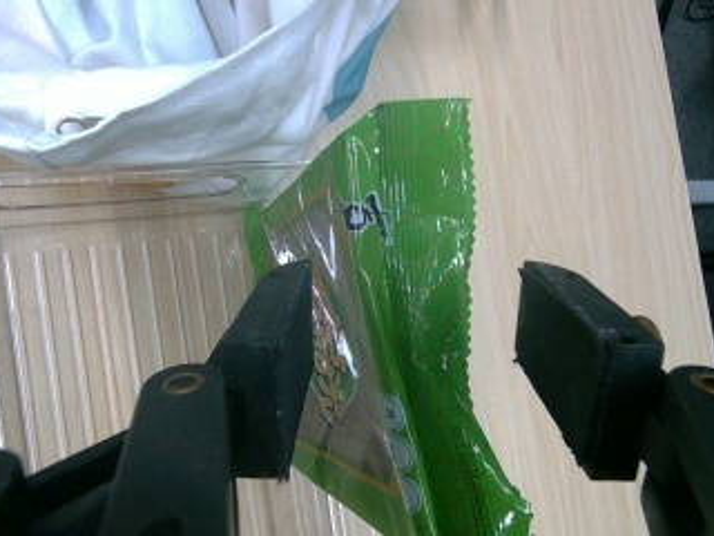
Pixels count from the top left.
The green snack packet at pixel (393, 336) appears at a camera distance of 11 cm.
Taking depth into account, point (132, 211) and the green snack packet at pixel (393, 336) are 16 cm apart.
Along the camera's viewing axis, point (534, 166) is 31 cm out.
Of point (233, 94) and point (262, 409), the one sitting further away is point (233, 94).
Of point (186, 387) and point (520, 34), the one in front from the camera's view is point (186, 387).
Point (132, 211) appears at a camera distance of 22 cm.
